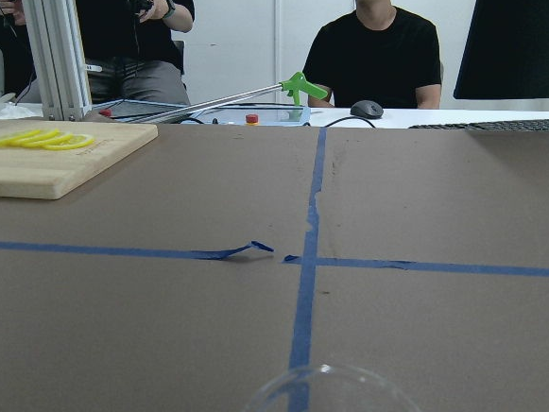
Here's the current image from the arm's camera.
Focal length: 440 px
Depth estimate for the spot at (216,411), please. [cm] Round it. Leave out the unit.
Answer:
19
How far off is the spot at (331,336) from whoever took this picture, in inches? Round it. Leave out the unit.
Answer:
9
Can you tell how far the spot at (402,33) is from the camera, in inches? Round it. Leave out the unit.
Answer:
61
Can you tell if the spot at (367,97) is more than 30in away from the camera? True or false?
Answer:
true
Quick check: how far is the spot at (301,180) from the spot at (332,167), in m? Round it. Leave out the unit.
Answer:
0.06
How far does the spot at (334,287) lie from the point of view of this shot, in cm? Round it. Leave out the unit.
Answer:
28
